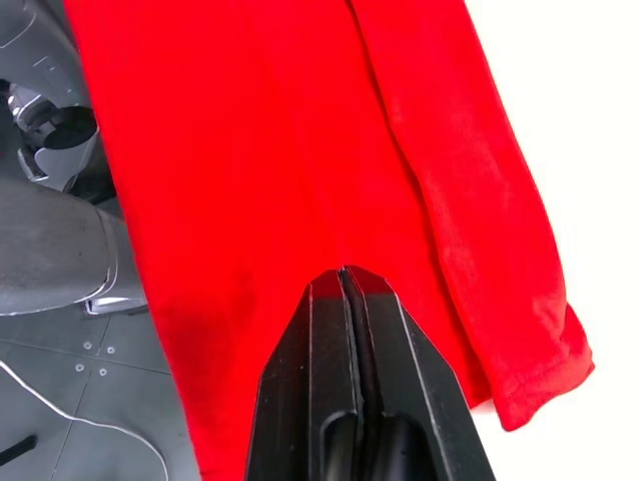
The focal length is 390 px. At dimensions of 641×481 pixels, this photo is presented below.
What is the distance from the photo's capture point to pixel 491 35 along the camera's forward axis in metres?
0.22

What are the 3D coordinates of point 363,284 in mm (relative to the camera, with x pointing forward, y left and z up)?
(79, -9, -10)

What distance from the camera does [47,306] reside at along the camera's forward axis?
0.32 metres

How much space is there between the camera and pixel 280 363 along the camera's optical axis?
0.06 meters

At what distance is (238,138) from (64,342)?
0.84 m

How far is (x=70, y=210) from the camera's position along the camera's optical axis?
1.021 ft

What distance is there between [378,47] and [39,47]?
388mm

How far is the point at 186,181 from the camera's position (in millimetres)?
166

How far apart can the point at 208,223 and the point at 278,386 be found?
114mm

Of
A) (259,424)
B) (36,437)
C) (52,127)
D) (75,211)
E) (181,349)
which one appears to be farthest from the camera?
(36,437)

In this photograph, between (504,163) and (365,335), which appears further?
(504,163)

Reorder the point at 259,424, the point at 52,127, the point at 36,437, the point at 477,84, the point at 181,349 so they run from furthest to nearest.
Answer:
the point at 36,437
the point at 52,127
the point at 477,84
the point at 181,349
the point at 259,424

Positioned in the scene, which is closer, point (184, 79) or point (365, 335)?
point (365, 335)

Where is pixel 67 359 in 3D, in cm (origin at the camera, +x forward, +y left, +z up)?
(79.1, 51.8, -25.2)

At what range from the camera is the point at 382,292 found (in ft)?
0.25

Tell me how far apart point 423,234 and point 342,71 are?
0.286 feet

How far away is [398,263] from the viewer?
167 mm

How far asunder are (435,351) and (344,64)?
16.0 cm

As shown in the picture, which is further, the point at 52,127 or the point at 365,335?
the point at 52,127

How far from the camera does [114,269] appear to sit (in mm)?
353

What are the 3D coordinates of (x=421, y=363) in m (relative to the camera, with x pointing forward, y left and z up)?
(0.063, -0.016, -0.021)

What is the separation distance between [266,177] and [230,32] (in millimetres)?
71

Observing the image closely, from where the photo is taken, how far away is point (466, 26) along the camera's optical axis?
0.685 ft
